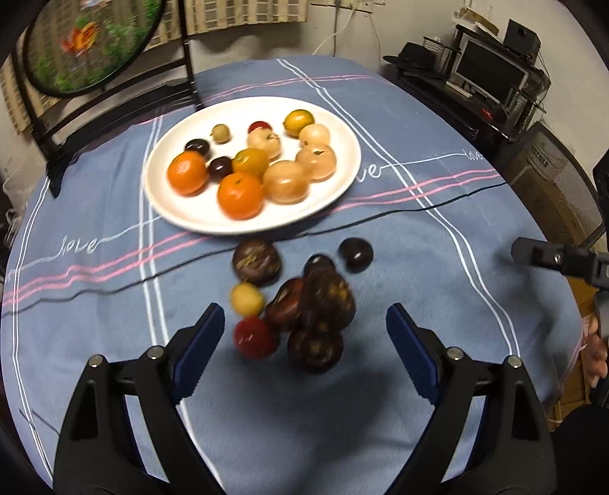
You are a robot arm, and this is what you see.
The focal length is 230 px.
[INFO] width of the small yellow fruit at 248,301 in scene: 0.03 meters
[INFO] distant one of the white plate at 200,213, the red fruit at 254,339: the white plate
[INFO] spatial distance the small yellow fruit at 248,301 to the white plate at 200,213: 0.11 meters
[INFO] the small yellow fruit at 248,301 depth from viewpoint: 0.17 meters
